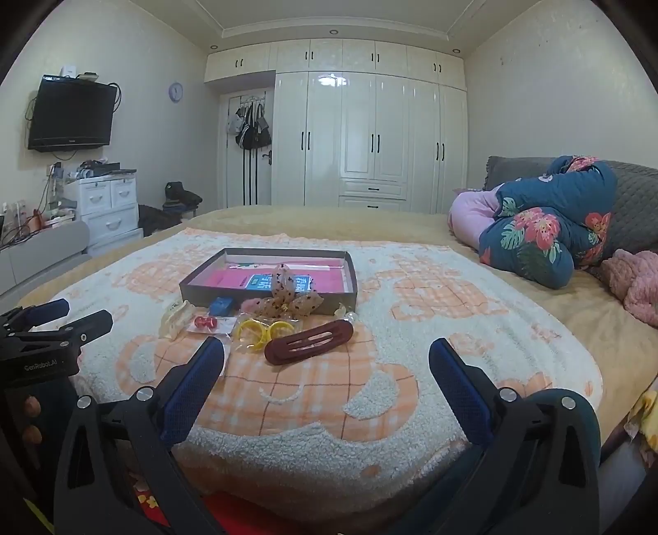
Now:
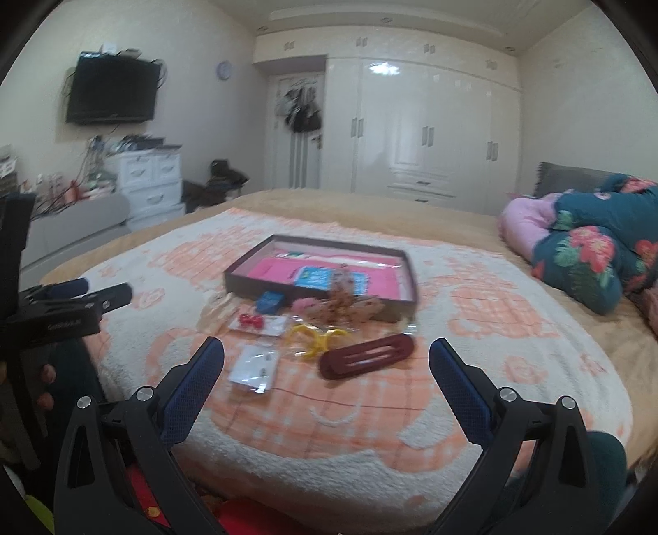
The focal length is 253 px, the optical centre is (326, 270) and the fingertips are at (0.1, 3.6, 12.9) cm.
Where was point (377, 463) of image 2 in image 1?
[325, 434]
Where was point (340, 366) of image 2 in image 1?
[284, 352]
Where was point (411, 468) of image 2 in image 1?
[359, 438]
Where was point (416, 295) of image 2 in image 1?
[357, 289]
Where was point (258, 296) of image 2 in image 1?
[211, 302]
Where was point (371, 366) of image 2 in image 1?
[314, 351]
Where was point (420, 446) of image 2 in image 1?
[364, 417]
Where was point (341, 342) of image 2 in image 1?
[285, 332]
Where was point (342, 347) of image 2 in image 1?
[285, 336]
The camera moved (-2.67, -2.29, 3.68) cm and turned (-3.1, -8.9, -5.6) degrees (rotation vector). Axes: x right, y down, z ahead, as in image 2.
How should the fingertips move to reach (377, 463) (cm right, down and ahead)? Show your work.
Same point in image 1: (325, 434)
Lens distortion: too large to triangulate
Depth by eye ≈ 16.2 cm
Right of the camera ≈ 4.2 cm
Down from the camera ≈ 16.0 cm
Offset = (right, down, depth) - fingertips = (4.2, 16.0, 16.2) - (0.1, 3.6, 12.9) = (4.1, 12.4, 3.3) cm
Between the fingers? no
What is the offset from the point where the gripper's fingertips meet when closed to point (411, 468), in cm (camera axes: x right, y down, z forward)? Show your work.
Same point in image 1: (359, 438)
Lens distortion: too large to triangulate
Depth by eye ≈ 15.4 cm
Right of the camera ≈ 7.1 cm
Down from the camera ≈ 16.6 cm
Offset = (right, down, depth) - fingertips = (7.1, 16.6, 15.4) - (0.1, 3.6, 12.9) = (7.0, 13.0, 2.5) cm
Between the fingers? no
